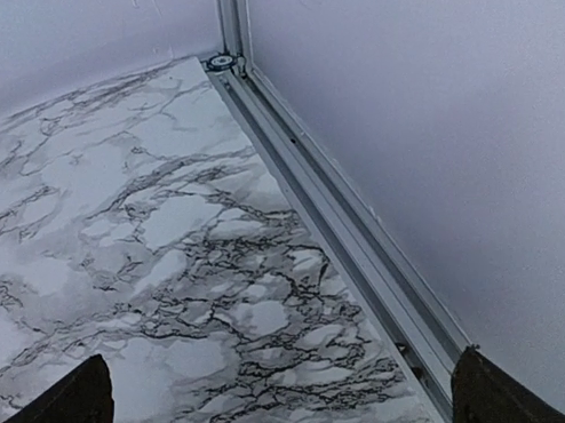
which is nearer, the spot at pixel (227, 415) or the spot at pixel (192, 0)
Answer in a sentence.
Of the two, the spot at pixel (227, 415) and the spot at pixel (192, 0), the one nearest the camera is the spot at pixel (227, 415).

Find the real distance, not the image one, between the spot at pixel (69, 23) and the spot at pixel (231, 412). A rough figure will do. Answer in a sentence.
Measured in 3D, the distance from the spot at pixel (69, 23) to the spot at pixel (231, 412) is 17 inches.

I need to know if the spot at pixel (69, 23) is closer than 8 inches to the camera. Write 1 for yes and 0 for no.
0

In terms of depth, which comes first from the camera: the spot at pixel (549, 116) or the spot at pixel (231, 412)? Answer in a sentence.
From the camera's viewpoint, the closer of the spot at pixel (549, 116) and the spot at pixel (231, 412) is the spot at pixel (549, 116).

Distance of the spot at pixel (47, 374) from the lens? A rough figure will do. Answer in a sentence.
The picture puts the spot at pixel (47, 374) at a depth of 7 inches.

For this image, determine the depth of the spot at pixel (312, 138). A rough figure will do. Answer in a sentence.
Relative to the camera, the spot at pixel (312, 138) sits at a depth of 15 inches.

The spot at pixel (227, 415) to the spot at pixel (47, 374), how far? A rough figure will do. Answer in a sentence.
The Euclidean distance from the spot at pixel (227, 415) to the spot at pixel (47, 374) measures 4 inches.

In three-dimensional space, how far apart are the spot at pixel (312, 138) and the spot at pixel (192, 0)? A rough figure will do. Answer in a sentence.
The real-world distance between the spot at pixel (312, 138) and the spot at pixel (192, 0) is approximately 9 inches.

